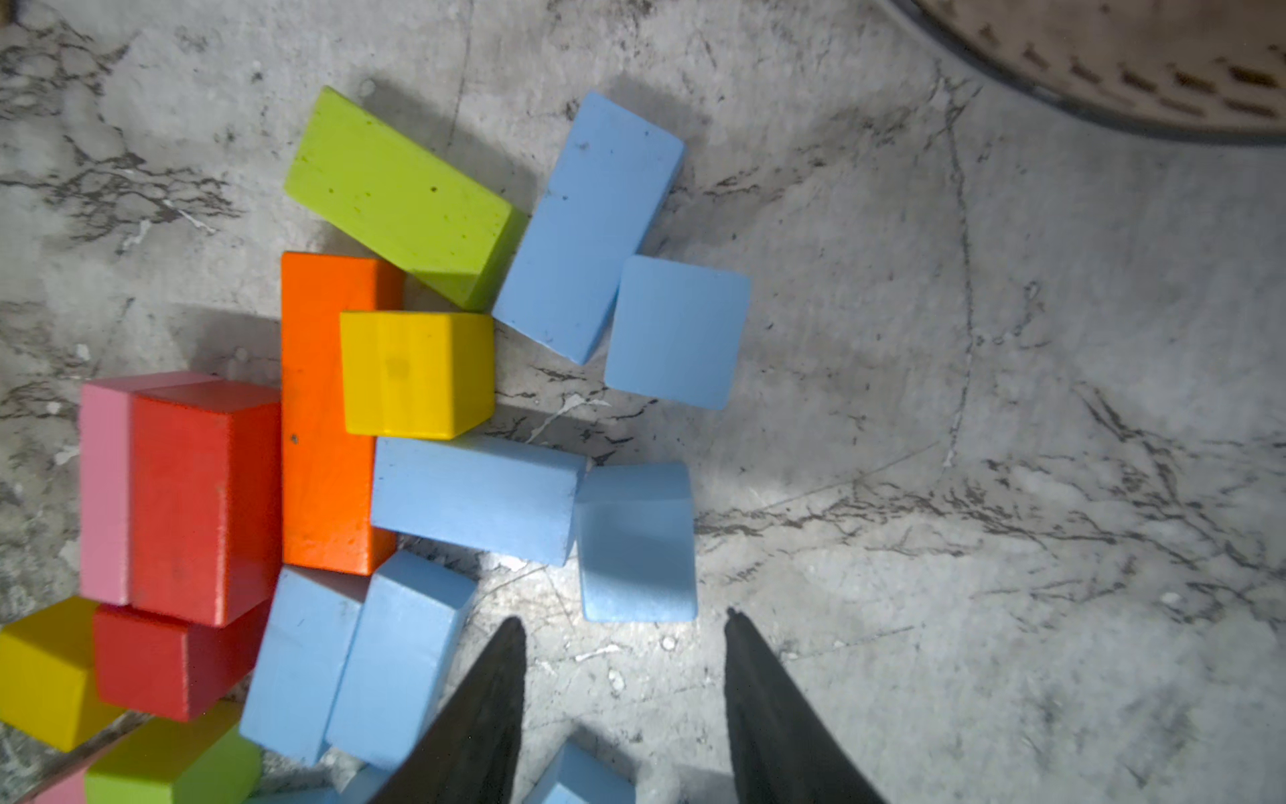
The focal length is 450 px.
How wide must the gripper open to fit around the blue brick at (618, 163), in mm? 29 millimeters or so.
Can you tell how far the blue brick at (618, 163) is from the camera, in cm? Roughly 11.6 centimeters.
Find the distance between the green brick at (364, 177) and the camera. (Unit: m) Roughly 0.123 meters.
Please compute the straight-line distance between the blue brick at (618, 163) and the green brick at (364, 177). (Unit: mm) Looks like 70 millimeters.
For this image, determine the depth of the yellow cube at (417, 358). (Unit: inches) Its depth is about 4.4 inches.
